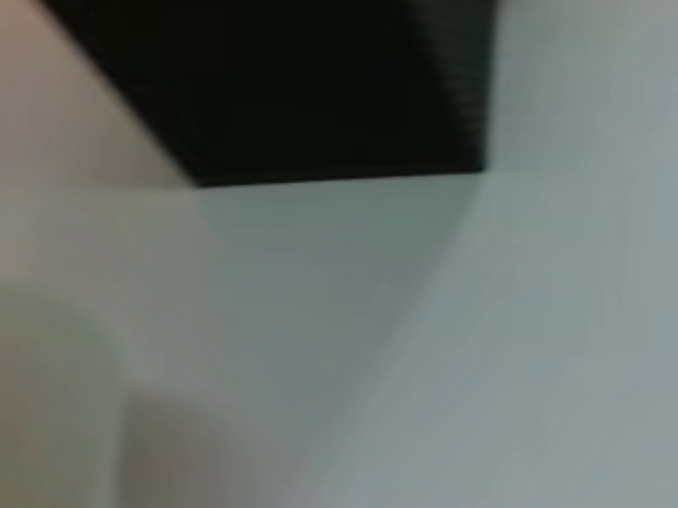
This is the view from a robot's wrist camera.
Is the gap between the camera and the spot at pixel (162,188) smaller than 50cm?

yes

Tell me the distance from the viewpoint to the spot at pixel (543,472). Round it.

The depth is 25cm.

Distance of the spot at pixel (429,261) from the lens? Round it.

Estimated at 28cm.

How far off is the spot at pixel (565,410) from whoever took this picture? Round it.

It's about 26cm away.

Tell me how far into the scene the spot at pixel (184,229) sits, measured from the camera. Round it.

30cm or so.

